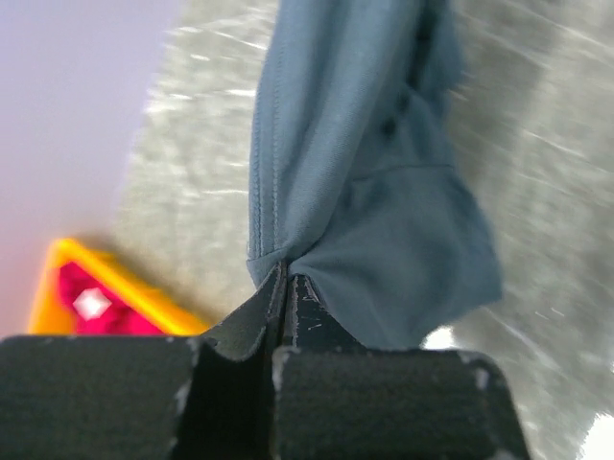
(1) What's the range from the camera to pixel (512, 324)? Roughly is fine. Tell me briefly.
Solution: About 0.29 m.
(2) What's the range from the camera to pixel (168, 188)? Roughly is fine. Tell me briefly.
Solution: About 0.52 m.
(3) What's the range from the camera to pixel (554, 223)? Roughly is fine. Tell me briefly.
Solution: About 0.28 m.
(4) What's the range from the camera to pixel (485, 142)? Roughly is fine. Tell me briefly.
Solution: About 0.31 m.
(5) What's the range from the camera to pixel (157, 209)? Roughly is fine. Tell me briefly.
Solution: About 0.53 m.
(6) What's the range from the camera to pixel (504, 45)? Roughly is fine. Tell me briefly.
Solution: About 0.31 m.
